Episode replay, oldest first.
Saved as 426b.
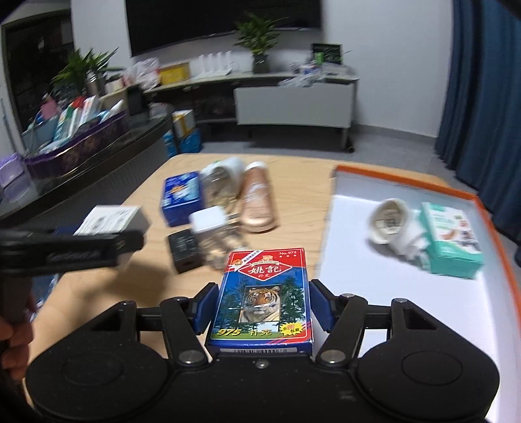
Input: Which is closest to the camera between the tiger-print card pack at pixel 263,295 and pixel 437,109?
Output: the tiger-print card pack at pixel 263,295
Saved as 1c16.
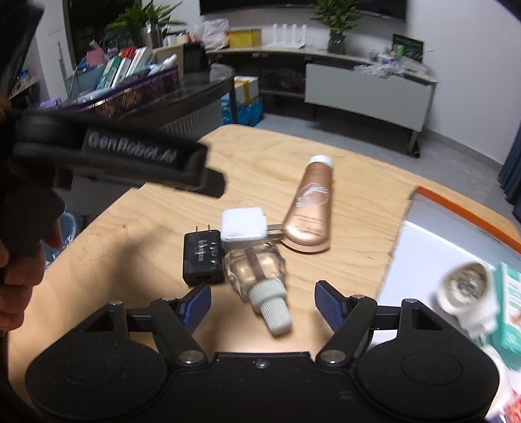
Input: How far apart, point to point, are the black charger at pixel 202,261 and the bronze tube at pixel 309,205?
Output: ~11.7cm
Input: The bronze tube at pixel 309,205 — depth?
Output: ~23.8cm
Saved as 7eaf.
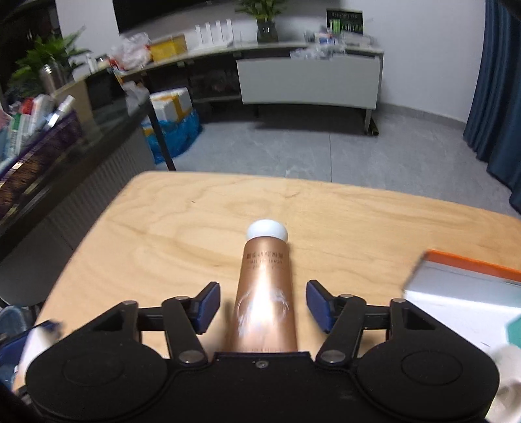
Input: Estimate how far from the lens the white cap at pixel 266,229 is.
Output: ~17.8cm
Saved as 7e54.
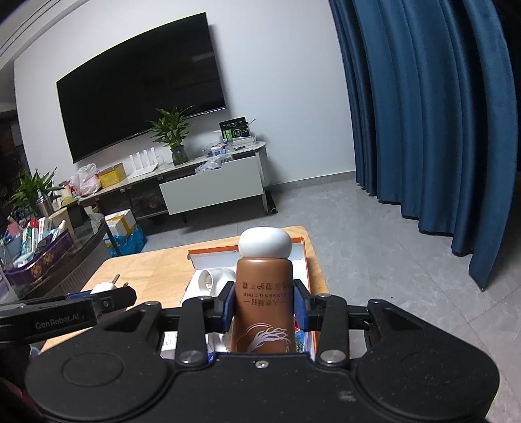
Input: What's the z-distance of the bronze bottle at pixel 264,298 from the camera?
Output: ~11.5cm
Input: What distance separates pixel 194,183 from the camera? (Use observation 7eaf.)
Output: ~28.0cm
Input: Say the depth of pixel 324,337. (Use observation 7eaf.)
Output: ~15.0cm
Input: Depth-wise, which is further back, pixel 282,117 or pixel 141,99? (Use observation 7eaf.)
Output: pixel 282,117
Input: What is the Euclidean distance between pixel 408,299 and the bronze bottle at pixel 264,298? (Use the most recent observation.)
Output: ~84.0cm
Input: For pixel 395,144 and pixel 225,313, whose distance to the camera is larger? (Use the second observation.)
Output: pixel 395,144
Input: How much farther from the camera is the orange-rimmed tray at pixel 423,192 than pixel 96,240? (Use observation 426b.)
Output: ~17.1cm
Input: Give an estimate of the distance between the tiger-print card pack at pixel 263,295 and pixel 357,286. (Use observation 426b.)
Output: ~13.5cm
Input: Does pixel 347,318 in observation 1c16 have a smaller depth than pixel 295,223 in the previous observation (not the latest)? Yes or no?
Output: yes
